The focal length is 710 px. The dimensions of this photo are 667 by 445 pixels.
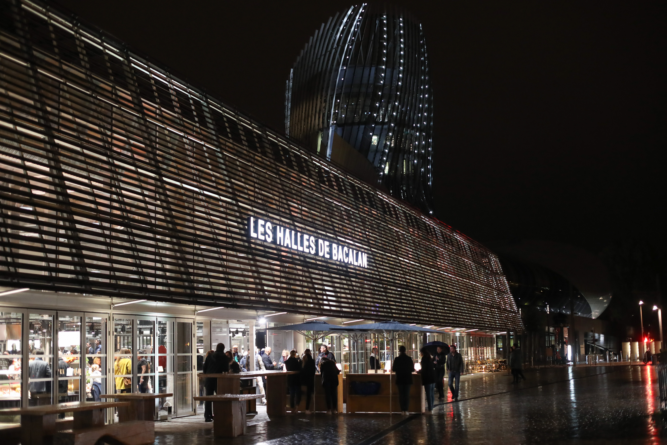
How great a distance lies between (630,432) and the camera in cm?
1259

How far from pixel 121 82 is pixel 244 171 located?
4.68 meters

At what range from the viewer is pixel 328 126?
2785 inches

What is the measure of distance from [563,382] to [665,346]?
104 feet

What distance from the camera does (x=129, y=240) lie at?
511 inches

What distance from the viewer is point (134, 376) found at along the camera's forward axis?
1484 centimetres

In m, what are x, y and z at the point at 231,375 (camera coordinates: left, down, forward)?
(2.13, 3.20, 14.80)

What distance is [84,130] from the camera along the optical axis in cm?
1302

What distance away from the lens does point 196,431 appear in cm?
1399

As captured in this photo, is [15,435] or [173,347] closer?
[15,435]

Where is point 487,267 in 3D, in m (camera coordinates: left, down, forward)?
(-9.81, 2.84, 45.09)

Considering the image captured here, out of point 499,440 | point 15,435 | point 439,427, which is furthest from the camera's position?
point 439,427

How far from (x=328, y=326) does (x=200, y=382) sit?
369 cm

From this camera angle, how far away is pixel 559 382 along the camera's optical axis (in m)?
31.8

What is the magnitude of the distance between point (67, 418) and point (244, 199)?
6.76 metres

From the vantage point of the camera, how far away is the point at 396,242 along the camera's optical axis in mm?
28656

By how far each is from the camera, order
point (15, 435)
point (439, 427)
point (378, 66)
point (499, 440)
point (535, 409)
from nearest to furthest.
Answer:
point (15, 435), point (499, 440), point (439, 427), point (535, 409), point (378, 66)

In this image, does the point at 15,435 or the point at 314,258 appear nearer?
the point at 15,435

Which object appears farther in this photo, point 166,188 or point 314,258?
point 314,258

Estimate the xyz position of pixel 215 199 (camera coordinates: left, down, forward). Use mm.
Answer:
(2726, -538, 16406)

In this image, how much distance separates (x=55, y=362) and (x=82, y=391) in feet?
3.12

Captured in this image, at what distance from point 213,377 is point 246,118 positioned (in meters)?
7.29

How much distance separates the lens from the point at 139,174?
45.5ft
